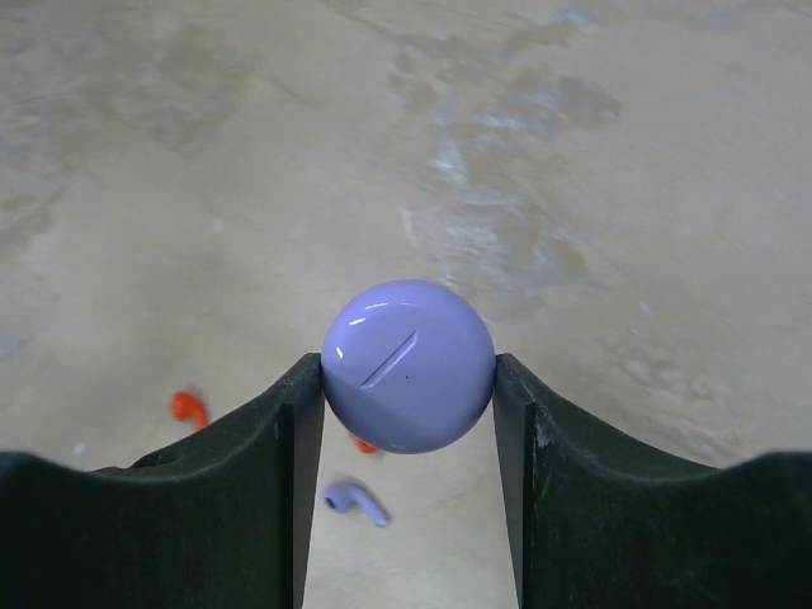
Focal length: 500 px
How wide is the round lavender case @ [407, 352], so I know how far to open the claw? Use cm. Leave out the unit.
Answer: 4.6
Which is the far one, the round lavender case @ [407, 352] or the lavender earbud @ [343, 495]?
Answer: lavender earbud
How far are the lavender earbud @ [343, 495] and the round lavender case @ [407, 352] from each other? Use cm. Leave out the unit.
Answer: 13.6
